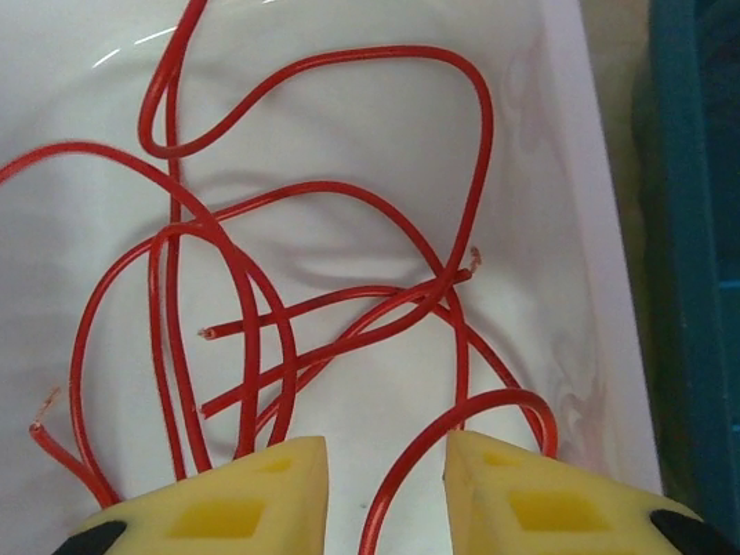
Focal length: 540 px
Right or left? Which way must the teal bin seen at column 724, row 97 be moved for it to appear horizontally centred in the photo? Return JSON.
Answer: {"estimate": "left"}
Is the straight-line separation between the white bin seen at column 51, row 7 and the gripper's fingertips more than 24 centimetres? Return JSON.
Answer: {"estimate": false}
Would a 5 centimetres advance along the gripper axis move the fingertips beyond the level of the teal bin seen at column 724, row 97? Return JSON.
Answer: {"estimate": false}
Image-space vertical direction needed to move the white bin seen at column 51, row 7 onto the teal bin seen at column 724, row 97: up or down? Return JSON.
Answer: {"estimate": "down"}
